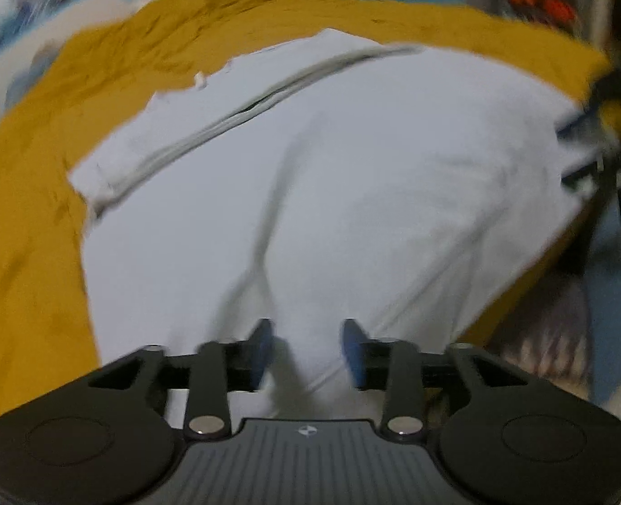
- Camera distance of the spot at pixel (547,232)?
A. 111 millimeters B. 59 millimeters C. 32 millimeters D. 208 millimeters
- D.
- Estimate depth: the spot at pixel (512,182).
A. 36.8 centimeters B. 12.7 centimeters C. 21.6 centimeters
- C.
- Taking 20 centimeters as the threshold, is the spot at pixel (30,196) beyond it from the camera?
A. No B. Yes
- B.
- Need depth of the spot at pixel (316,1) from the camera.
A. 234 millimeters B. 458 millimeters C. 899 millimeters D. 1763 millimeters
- C.
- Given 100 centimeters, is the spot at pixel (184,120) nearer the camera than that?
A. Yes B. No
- A.
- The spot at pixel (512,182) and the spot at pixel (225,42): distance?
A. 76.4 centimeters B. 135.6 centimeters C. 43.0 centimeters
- A.
